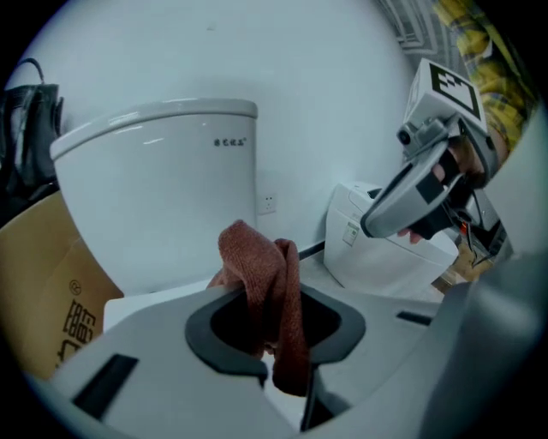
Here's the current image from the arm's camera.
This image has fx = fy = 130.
> Range to pixel x=365, y=200? No need to be exact.
461 mm.
> Which is further into the scene, pixel x=163, y=263 or pixel x=320, y=277?
Pixel x=320, y=277.
> How far are the reddish-brown cloth seen at x=266, y=292 and pixel x=364, y=189 from each other? No need to be exact.
653 mm.
